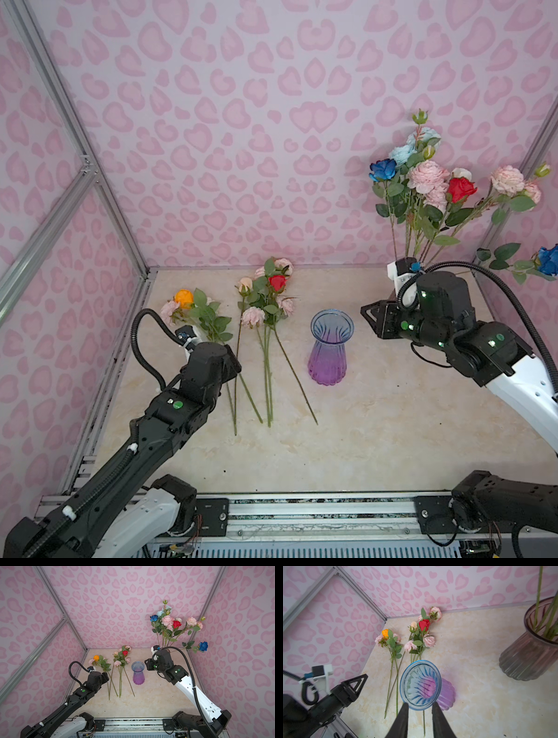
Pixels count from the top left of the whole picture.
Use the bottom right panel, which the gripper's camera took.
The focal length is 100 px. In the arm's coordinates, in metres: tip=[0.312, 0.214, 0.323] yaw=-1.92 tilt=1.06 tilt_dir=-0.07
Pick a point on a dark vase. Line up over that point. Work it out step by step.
Dark vase: at (528, 655)
Going straight down, the gripper lands at: (457, 710)
Offset right in the picture ≈ 0.188 m
Offset up in the picture ≈ 0.098 m
Picture right, in the arm's axes = (cos(yaw), sin(yaw)) = (cos(-1.92), sin(-1.92)) = (-0.342, -0.940)
Picture up, in the arm's axes = (-sin(yaw), cos(yaw)) = (0.940, -0.342)
Move = offset right × picture right + offset up × picture up = 0.188 × (-0.342, -0.940) + 0.098 × (0.940, -0.342) = (0.028, -0.210) m
Goal = tip + move = (0.312, 0.214) + (0.028, -0.210) = (0.340, 0.004) m
Length of the move = √(0.028² + (-0.210)²) = 0.212 m
Already lined up (within 0.02 m)? 0.212 ≥ 0.02, so no
